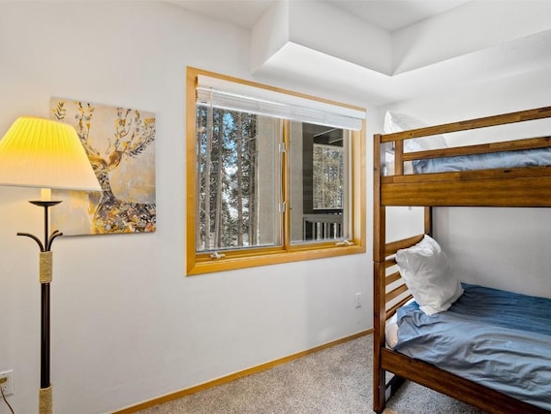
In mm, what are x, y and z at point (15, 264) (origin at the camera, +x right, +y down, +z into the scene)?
(-1271, 279, 1431)

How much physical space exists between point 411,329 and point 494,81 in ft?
6.42

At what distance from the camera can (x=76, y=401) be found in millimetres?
1570

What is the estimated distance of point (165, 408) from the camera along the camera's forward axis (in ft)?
5.81

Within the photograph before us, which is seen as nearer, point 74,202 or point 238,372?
point 74,202

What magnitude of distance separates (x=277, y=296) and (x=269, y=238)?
44 centimetres

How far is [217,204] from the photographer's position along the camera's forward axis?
2.13 metres

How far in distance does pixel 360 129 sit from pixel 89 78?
2.15 m

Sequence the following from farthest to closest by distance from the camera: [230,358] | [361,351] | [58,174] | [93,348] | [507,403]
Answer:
[361,351] > [230,358] > [93,348] > [507,403] > [58,174]

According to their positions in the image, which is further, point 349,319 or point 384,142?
point 349,319

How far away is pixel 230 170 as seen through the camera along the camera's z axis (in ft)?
7.16

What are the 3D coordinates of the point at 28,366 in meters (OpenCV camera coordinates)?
(-1.23, 0.80, 1.46)

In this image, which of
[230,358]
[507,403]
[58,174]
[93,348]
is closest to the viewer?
[58,174]

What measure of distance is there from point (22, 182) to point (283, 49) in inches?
59.4

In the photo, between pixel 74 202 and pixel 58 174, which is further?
pixel 74 202

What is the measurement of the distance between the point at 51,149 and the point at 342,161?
7.52 ft

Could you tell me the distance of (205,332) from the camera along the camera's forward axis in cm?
198

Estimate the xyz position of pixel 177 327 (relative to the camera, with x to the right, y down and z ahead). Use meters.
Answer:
(-0.62, 0.76, 1.87)

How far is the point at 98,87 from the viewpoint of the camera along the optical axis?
1.62 meters

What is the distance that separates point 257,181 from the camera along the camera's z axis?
2303 millimetres

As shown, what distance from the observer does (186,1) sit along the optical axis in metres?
1.80

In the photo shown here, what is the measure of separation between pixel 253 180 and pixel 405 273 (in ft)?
4.00

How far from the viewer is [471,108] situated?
7.98ft
